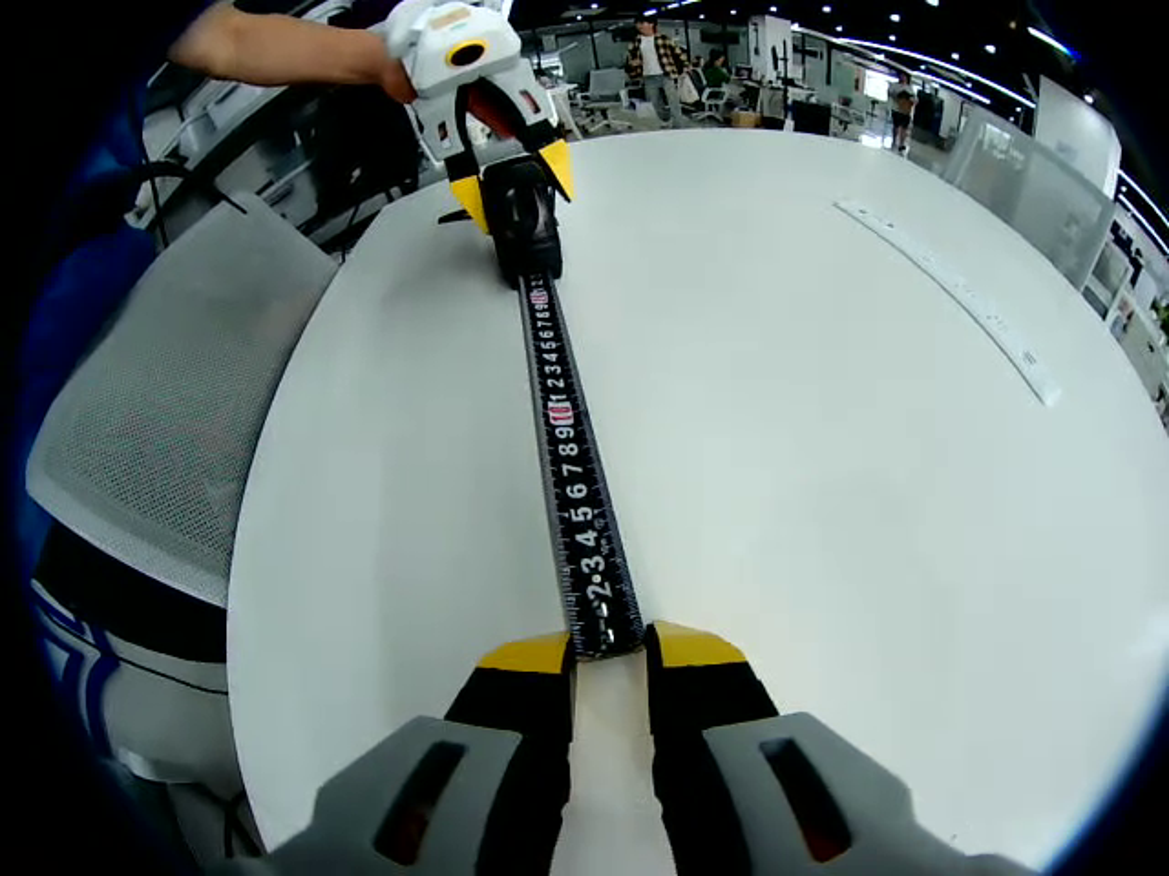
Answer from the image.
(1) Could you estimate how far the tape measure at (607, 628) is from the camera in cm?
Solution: 11.3cm
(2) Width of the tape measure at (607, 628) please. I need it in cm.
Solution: 2.3cm
